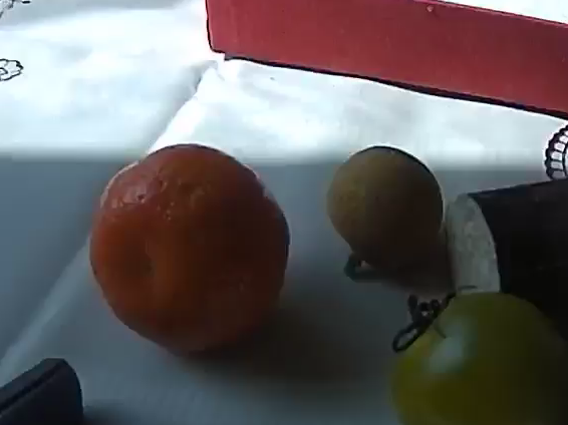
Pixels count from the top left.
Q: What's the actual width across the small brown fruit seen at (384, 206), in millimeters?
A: Roughly 27 millimeters.
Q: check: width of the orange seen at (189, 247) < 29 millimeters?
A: no
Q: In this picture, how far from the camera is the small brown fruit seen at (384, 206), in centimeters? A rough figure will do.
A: It's about 18 centimeters away.
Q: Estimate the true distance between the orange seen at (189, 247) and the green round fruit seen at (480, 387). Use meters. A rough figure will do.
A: ~0.06 meters
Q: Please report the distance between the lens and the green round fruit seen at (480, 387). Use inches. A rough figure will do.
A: 5 inches or so.
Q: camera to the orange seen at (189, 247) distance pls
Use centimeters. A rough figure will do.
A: 15 centimeters, roughly.
